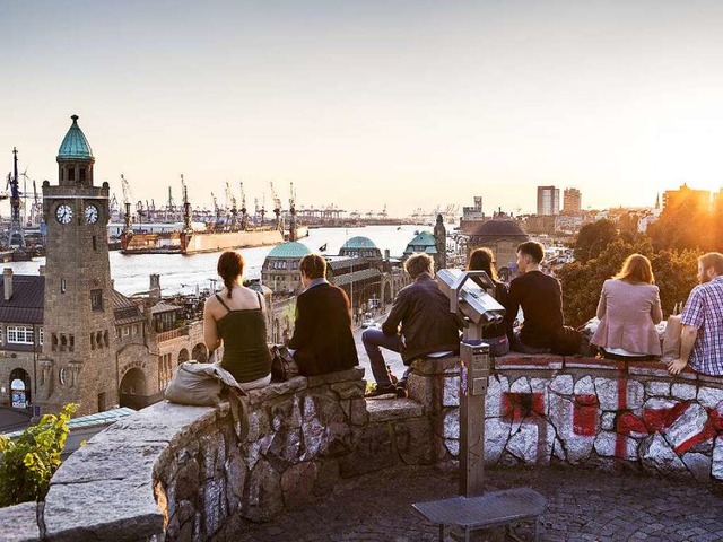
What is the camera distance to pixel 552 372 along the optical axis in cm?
642

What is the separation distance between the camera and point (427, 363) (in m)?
6.27

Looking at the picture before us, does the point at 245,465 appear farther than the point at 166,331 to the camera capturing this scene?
No

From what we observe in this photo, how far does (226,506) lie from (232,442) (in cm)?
39

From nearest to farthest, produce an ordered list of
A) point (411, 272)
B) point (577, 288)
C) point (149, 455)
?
1. point (149, 455)
2. point (411, 272)
3. point (577, 288)

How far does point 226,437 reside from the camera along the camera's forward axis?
4.82m

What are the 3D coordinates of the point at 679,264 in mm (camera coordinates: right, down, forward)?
(13579, -265, 33125)

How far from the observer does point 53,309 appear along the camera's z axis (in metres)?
51.8

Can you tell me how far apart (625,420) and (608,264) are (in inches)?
1231

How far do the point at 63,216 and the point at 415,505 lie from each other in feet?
167

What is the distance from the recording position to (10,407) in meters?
52.2

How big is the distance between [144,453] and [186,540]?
80cm

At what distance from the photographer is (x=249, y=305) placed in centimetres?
532

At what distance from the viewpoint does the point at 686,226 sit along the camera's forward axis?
188 feet

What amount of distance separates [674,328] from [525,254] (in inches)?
53.6

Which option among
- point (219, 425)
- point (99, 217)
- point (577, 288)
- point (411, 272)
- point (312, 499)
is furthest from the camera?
point (99, 217)

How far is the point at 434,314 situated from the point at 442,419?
86cm

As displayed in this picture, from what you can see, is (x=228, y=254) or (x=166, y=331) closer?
(x=228, y=254)

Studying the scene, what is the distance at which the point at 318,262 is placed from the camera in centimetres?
605

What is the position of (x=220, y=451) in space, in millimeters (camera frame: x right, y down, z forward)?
(-860, 1101, 4742)

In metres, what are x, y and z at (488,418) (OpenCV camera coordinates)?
(1.05, 1.22, 6.40)

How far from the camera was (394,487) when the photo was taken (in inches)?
236
